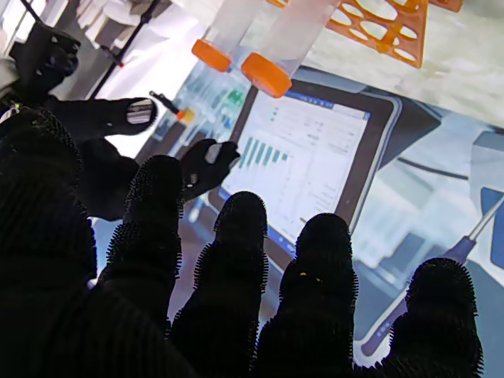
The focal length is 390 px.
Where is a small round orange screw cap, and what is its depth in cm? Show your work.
Position in the image: (262, 72)
Opposite edges: (246, 60), (286, 91)
Apparent size = √((286 - 246)² + (91 - 60)²) = 51 px
Actual size ≈ 3.4 cm
Depth = focal length · actual size / apparent size = 390 · 3.4 / 51 = 26.0 cm
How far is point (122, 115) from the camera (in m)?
0.24
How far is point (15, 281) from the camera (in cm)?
6.2
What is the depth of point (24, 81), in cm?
28.3
